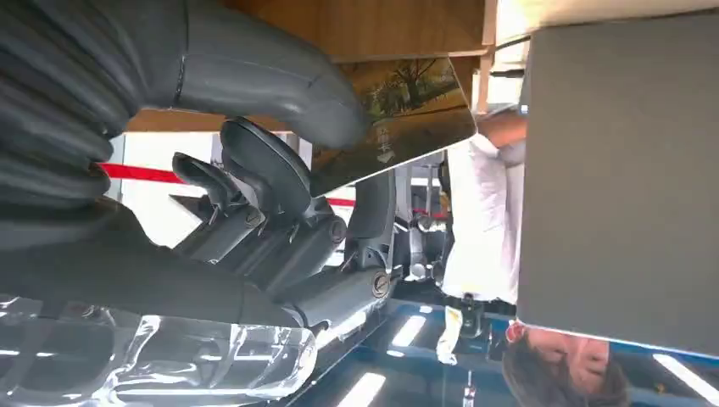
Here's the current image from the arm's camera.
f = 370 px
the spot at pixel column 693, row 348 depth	20.1 cm
